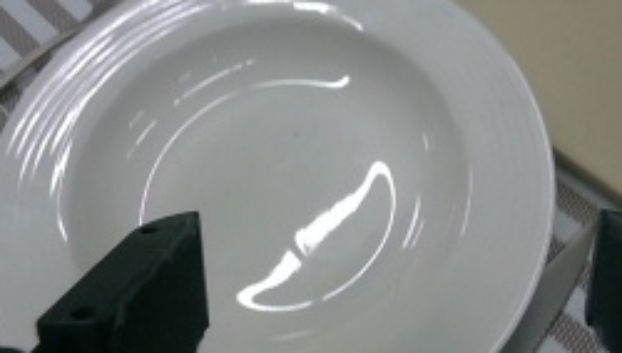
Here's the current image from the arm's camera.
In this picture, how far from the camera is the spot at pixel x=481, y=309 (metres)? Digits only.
0.170
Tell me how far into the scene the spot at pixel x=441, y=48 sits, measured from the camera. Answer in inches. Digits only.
8.7
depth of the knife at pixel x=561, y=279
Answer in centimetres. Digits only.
19.9
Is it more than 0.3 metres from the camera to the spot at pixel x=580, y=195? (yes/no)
No
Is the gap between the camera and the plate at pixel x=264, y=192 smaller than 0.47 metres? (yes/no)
Yes
